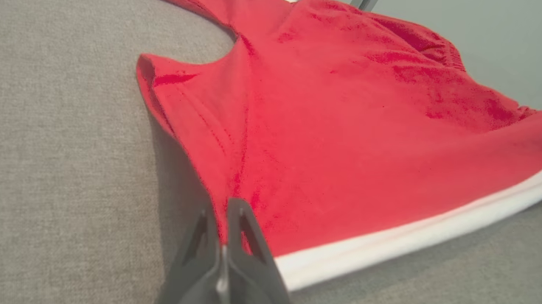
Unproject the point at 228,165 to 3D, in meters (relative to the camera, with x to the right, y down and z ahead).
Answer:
(-0.019, 0.006, 0.159)

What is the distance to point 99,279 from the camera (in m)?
0.12

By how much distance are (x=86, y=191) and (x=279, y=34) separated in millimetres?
199

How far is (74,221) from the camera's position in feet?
0.41

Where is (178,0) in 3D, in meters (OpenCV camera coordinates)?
(-0.073, -0.119, 0.287)

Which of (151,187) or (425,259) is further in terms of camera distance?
(425,259)

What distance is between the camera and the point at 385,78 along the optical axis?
0.30m

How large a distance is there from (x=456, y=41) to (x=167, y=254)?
106.9 cm

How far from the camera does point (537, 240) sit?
0.821 ft

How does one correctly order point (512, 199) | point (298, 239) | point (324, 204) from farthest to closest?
point (512, 199) → point (324, 204) → point (298, 239)

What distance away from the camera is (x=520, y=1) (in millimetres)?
979

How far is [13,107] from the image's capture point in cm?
15.1

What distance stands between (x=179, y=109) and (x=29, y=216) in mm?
86

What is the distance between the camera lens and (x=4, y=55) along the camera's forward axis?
0.17m

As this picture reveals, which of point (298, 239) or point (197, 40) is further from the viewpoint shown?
point (197, 40)

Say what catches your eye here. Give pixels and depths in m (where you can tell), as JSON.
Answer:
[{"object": "cloth", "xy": [223, 225]}, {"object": "garment", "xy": [339, 122], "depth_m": 0.231}]

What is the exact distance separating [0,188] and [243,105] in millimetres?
119

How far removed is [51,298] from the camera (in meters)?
0.11
